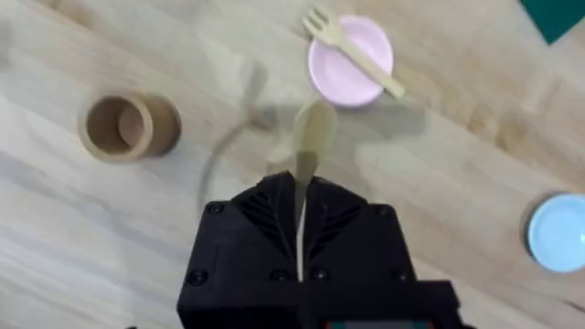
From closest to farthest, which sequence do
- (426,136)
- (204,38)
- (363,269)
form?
(363,269) → (204,38) → (426,136)

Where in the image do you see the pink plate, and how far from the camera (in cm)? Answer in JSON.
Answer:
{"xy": [359, 78], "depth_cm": 31.8}

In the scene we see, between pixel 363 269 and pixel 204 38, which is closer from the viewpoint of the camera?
pixel 363 269

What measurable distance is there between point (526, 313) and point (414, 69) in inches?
11.33

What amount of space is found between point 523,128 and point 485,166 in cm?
5.4

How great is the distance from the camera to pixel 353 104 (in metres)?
0.315

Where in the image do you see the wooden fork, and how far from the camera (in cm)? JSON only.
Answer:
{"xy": [353, 50], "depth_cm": 30.7}

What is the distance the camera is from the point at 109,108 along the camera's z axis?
0.278 m

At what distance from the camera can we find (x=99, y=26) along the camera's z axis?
1.002 ft

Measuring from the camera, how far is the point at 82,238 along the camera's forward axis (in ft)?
1.066

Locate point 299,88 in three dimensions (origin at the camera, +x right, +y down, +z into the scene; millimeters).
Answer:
(3, -69, 322)

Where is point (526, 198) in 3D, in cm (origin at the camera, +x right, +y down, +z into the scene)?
(23.9, 4.1, 34.7)

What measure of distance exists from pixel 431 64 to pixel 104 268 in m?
0.379

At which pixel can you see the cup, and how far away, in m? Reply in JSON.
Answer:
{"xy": [128, 127], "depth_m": 0.306}

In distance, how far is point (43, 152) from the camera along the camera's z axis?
0.315 metres

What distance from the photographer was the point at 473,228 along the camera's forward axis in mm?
346

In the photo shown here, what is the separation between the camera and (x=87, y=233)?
12.78 inches

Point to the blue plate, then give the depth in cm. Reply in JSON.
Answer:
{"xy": [556, 232], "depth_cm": 34.6}

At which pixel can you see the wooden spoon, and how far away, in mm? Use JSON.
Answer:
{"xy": [313, 130], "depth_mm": 197}

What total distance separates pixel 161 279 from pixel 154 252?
0.092 ft

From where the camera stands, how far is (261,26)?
314mm
